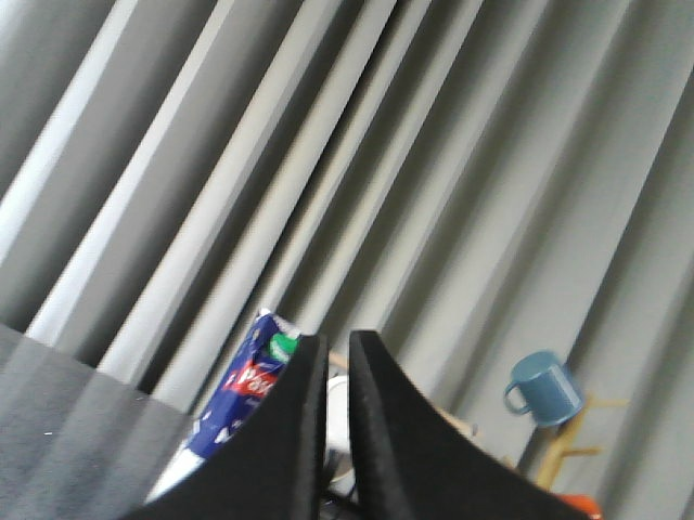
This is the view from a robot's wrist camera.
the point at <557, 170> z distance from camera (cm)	86.6
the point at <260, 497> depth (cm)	6.1
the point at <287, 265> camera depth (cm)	78.1
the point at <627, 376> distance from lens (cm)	85.1
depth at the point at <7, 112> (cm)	74.9
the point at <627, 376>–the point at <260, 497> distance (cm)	93.1
